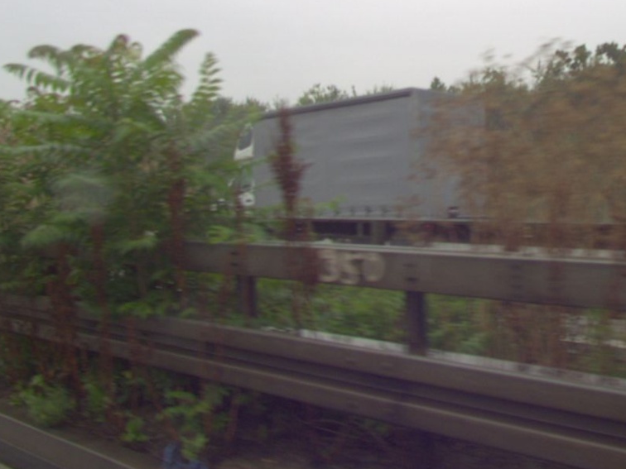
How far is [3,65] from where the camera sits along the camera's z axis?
19.1ft

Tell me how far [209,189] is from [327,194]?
2.66 feet

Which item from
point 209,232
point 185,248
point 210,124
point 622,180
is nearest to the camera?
point 622,180

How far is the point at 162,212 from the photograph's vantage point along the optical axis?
5.02 m

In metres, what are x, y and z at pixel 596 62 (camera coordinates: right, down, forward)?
(1.43, -0.84, 3.97)

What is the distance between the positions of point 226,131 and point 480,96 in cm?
223

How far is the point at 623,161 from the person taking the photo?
3.30m

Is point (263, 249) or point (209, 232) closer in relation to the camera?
point (263, 249)

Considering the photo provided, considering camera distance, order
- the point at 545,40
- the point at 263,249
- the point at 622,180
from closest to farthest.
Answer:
the point at 622,180 < the point at 545,40 < the point at 263,249

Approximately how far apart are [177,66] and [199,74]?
3.24ft

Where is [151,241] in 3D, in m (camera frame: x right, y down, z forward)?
(-0.95, 0.03, 5.11)

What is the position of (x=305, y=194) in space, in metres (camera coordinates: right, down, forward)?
(-0.03, -0.24, 5.05)

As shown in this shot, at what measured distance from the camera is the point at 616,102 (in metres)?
3.67

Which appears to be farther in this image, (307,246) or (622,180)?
(307,246)

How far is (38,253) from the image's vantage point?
20.7ft

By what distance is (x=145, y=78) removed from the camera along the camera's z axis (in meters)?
4.70

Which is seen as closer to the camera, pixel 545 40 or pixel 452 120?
pixel 545 40

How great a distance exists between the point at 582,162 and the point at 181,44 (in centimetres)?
244

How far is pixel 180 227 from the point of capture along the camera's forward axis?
5.03m

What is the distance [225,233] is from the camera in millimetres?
5103

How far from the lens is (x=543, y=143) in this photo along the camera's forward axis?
14.3 feet

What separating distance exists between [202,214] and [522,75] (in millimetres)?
2036

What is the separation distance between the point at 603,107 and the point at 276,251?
1.79m
